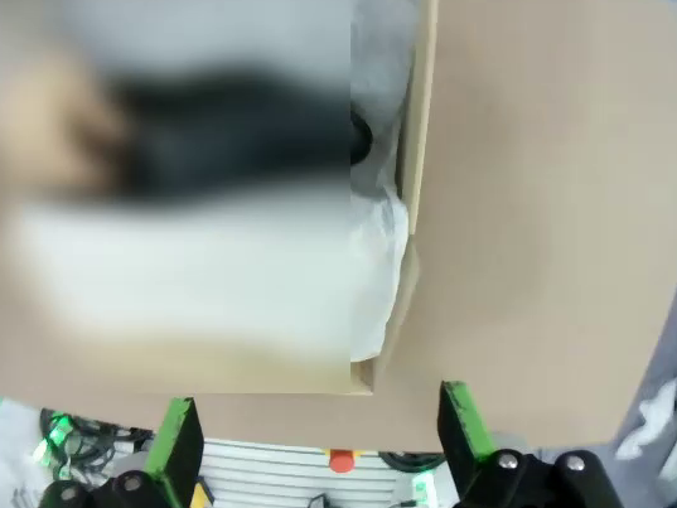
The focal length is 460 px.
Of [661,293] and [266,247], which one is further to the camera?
[661,293]

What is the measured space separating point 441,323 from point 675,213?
1.088 feet

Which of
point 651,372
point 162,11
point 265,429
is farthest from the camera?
point 651,372

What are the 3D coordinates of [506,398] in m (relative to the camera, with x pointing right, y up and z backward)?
(0.213, -0.183, -0.536)

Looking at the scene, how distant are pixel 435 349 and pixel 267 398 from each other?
0.673ft

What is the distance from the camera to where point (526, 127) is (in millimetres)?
427

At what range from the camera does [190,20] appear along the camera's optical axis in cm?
31.0

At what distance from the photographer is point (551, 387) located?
0.534 m

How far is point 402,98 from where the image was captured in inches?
14.38

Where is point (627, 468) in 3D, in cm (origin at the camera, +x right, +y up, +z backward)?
(139.8, -102.3, -172.8)

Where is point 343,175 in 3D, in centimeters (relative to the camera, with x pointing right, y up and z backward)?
(0.4, 6.1, -35.5)

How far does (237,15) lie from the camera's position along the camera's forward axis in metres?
0.311

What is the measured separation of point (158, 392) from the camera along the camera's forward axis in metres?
0.520

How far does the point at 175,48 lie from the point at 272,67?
0.080 m

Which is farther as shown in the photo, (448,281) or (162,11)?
(448,281)

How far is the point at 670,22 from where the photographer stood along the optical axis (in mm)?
385

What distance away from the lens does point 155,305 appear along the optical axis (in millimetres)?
416

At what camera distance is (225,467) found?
738 mm

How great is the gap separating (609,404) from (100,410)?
27.75 inches

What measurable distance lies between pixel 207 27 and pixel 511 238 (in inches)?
14.13

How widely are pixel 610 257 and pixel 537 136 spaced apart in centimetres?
17.7

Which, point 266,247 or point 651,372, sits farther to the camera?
point 651,372

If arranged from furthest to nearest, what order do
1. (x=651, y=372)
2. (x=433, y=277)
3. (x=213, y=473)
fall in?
(x=651, y=372) > (x=213, y=473) > (x=433, y=277)
